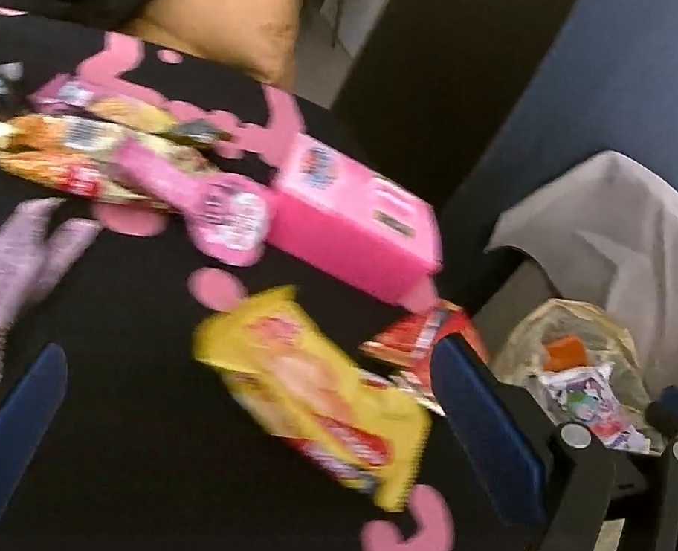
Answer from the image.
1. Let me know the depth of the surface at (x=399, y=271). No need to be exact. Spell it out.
twenty-eight centimetres
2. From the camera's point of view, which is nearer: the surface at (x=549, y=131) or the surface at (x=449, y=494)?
the surface at (x=449, y=494)
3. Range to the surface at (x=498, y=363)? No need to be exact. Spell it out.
thirty-five centimetres
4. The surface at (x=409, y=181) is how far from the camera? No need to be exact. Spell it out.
sixty-two centimetres
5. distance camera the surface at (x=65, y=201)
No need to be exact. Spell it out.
twenty centimetres
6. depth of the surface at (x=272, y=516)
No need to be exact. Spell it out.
seventeen centimetres
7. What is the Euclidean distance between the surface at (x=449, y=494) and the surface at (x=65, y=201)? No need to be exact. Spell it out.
twenty-six centimetres
